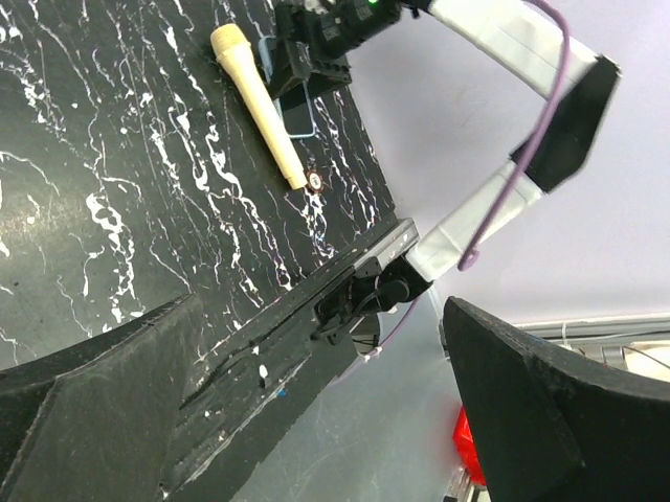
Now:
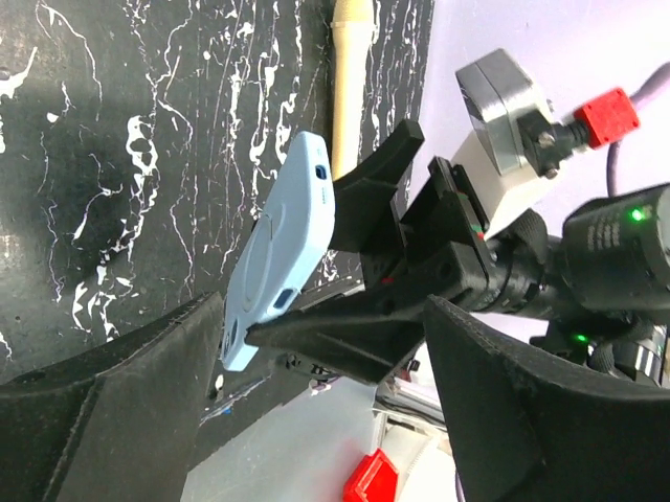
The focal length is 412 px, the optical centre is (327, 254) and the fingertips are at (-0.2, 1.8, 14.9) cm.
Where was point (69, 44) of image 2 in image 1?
[20, 168]
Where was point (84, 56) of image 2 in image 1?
[34, 172]
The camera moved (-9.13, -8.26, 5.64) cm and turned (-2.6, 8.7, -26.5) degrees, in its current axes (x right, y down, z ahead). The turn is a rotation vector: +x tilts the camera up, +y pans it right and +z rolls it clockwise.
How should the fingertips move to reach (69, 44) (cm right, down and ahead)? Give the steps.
Same point in image 1: (20, 168)
Lens distortion: small
With the camera's turn undone = (20, 168) rotated by (2.6, -8.7, 26.5) degrees = (-5, -27)
Disparity in x = -5 - 69 = -74 px
Pixels from centre = -5 - 327 = -332 px
Depth = (focal length * move right - pixels from centre * move ahead) / disparity = (412 * (-9.13) - (-332) * 5.64) / (-74) = (-3761.56 - (-1872.48)) / (-74) = -1889.08 / (-74) = 25.5 cm
Right of the camera ≈ -16.2 cm
Down from the camera ≈ -13.2 cm
Offset = (right, down, depth) - fingertips = (-16.2, -13.2, 25.5) - (-0.2, 1.8, 14.9) = (-16.0, -15.0, 10.6) cm
Between the fingers? no
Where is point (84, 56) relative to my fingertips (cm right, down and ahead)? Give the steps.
Same point in image 1: (34, 172)
Lens distortion: small
With the camera's turn undone = (34, 172) rotated by (2.6, -8.7, 26.5) degrees = (9, -14)
Disparity in x = 9 - 84 = -75 px
Pixels from centre = 9 - 327 = -318 px
Depth = (focal length * move right - pixels from centre * move ahead) / disparity = (412 * (-9.13) - (-318) * 5.64) / (-75) = (-3761.56 - (-1793.52)) / (-75) = -1968.04 / (-75) = 26.2 cm
Right of the camera ≈ -15.7 cm
Down from the camera ≈ -12.8 cm
Offset = (right, down, depth) - fingertips = (-15.7, -12.8, 26.2) - (-0.2, 1.8, 14.9) = (-15.5, -14.6, 11.3) cm
Between the fingers? no
